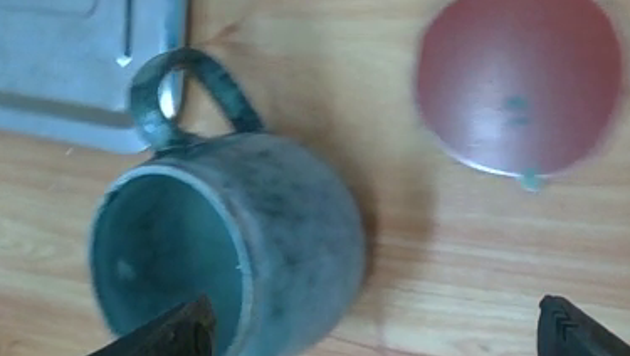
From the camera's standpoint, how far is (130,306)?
29.4cm

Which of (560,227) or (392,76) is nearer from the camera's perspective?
(560,227)

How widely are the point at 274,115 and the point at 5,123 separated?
0.177 m

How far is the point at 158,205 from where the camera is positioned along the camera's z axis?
289 mm

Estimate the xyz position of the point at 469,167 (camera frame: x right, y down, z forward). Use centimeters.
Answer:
(6.4, -0.4, 29.2)

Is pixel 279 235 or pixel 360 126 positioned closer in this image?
pixel 279 235

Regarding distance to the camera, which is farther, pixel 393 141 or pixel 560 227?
pixel 393 141

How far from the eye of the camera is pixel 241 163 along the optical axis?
267mm

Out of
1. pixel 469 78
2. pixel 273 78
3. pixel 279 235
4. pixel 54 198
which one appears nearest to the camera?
pixel 279 235

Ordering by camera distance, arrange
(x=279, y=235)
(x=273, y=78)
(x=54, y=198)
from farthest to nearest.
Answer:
(x=54, y=198) → (x=273, y=78) → (x=279, y=235)

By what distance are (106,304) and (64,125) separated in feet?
0.487

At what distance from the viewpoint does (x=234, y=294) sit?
0.298 meters

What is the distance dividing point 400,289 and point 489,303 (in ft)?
0.135

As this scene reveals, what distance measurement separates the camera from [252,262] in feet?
0.806

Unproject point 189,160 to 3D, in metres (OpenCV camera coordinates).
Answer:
(-0.043, -0.006, 0.265)

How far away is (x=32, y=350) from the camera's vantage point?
0.454 metres

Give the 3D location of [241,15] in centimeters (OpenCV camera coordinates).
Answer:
(-3.3, -7.5, 34.7)

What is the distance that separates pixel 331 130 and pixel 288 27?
0.166 feet

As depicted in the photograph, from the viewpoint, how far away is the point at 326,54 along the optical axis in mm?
323

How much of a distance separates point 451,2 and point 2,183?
0.297 m

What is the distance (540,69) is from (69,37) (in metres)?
0.255

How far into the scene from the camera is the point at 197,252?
0.302m

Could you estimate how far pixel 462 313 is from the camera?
0.299 meters
